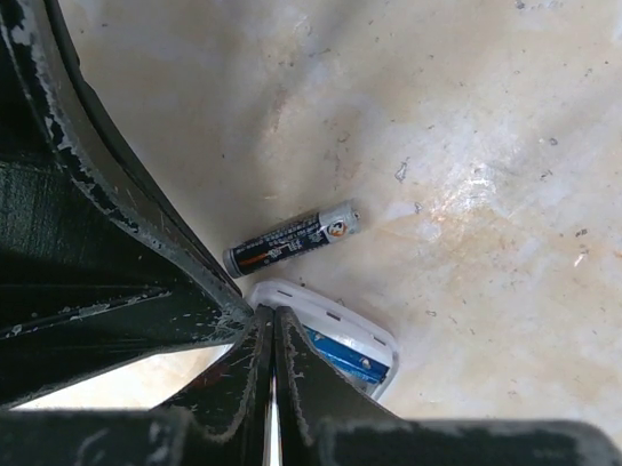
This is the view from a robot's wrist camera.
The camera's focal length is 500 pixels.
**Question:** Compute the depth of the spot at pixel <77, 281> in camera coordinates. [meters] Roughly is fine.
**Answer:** 0.10 meters

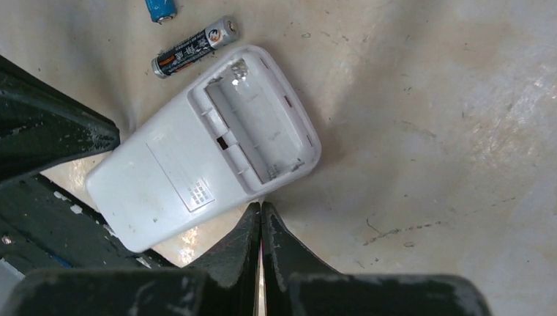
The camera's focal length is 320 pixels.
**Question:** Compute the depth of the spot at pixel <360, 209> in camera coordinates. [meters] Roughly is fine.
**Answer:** 0.13 meters

